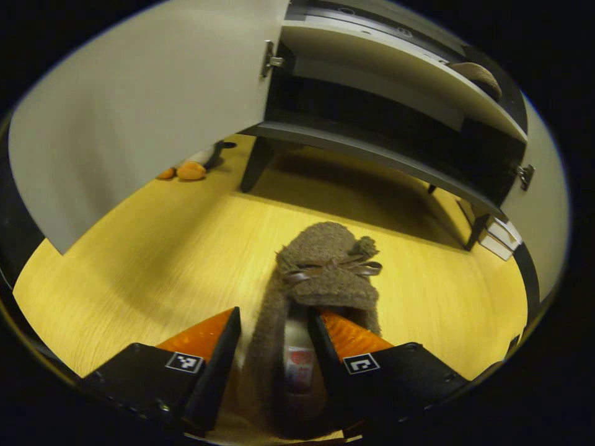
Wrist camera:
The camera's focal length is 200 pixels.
The depth of point column 282, row 301 exceeds that of point column 202, row 358 by 7.0cm.
A string stretched from point column 273, row 235 to point column 202, row 358 would measure 17.4cm.
The camera's distance to point column 156, row 180 comes out to 26.8cm.
The depth at point column 273, row 235 is 22.7cm.
In camera coordinates, point column 162, row 250 has a depth of 17.3cm.
